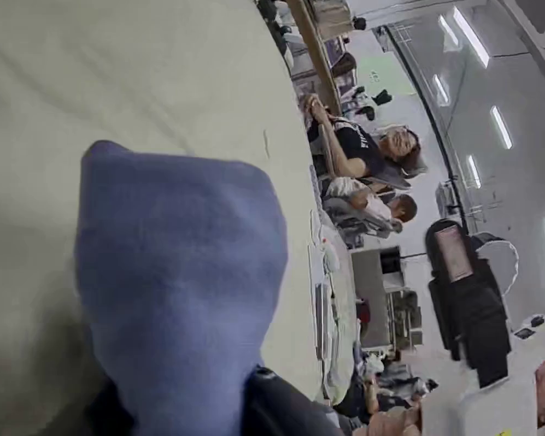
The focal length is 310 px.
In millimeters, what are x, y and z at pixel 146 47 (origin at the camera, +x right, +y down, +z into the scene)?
(-93, -139, 210)

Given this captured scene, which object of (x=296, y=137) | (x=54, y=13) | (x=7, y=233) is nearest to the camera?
(x=7, y=233)

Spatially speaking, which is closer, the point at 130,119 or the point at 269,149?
the point at 130,119

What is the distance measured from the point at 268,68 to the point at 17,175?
76.5 cm

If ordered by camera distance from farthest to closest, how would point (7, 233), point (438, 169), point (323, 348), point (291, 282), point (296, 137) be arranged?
1. point (438, 169)
2. point (296, 137)
3. point (323, 348)
4. point (291, 282)
5. point (7, 233)

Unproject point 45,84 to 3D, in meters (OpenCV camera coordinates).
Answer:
(-0.106, -0.067, 0.113)

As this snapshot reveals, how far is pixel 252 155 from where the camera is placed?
410 millimetres

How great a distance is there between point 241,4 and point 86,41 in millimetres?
723

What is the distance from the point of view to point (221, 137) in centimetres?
32.0

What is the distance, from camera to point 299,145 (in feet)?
2.99

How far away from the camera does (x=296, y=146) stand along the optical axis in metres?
0.81

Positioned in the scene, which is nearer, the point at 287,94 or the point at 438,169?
the point at 287,94

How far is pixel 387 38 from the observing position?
9.06 meters

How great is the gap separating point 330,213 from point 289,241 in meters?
1.95

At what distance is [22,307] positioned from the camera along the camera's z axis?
88mm

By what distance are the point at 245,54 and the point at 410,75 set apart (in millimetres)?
10334

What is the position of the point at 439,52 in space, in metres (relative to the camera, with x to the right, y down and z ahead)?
(5.146, -4.623, 7.640)

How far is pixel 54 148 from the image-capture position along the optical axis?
116mm

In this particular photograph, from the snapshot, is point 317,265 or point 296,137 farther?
point 296,137

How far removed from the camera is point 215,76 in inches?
13.68

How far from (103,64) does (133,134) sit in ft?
0.16

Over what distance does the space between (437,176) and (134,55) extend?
885.5 centimetres

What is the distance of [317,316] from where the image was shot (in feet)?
2.09
